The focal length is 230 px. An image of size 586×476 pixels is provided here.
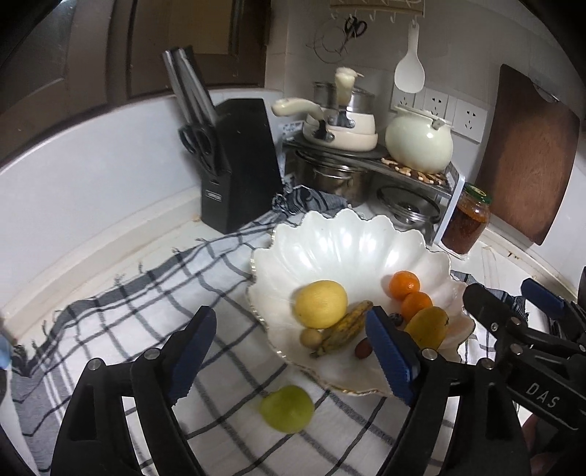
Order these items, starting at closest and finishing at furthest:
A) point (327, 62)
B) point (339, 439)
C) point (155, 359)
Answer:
point (155, 359)
point (339, 439)
point (327, 62)

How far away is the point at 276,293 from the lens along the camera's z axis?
0.27 metres

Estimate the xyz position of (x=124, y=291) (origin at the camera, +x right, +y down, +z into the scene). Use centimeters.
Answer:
(-25.0, 6.4, 26.8)

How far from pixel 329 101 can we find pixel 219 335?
0.46 meters

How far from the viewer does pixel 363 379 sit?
0.653 feet

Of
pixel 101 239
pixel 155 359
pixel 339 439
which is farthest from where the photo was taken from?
pixel 101 239

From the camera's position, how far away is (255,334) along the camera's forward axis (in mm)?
253

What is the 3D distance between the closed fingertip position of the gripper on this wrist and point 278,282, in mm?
154

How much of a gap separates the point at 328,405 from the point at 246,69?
66.2 cm

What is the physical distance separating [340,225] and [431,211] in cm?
29.3

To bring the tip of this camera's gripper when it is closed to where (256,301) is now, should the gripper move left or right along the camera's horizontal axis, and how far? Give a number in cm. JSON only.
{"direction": "left", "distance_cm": 3.4}

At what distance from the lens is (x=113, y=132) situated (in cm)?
23.1

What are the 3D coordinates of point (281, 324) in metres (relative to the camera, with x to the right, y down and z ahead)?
(-0.010, 0.085, 0.241)

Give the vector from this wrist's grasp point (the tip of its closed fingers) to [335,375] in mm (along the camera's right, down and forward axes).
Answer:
(47, 97, 73)

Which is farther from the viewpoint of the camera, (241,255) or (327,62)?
(327,62)

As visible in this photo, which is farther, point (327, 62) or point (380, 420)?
point (327, 62)

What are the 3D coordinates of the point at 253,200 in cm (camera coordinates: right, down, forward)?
(-6.7, -8.7, 40.3)

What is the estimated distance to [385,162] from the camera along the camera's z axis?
0.41 meters

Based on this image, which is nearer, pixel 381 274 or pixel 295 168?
pixel 381 274

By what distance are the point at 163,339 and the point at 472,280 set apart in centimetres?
50.0

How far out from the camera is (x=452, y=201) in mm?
336

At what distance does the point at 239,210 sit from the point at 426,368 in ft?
1.21

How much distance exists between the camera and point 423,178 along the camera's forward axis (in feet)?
1.21

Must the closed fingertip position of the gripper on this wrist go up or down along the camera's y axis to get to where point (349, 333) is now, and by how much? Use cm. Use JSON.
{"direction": "down", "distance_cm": 5.6}

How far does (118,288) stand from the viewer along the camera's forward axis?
26.8cm

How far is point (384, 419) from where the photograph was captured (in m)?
0.17

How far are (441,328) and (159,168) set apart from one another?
0.48 metres
